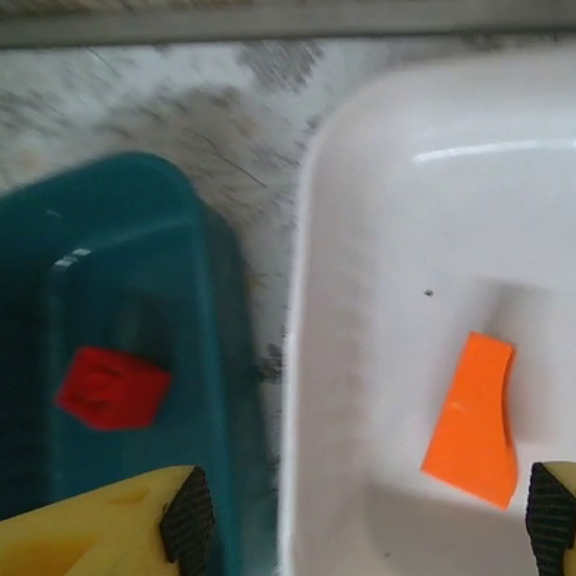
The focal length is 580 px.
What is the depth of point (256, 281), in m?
0.323
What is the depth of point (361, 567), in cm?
26.3
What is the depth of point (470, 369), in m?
0.244
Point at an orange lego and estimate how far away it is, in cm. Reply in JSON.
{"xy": [471, 452], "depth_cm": 23.8}
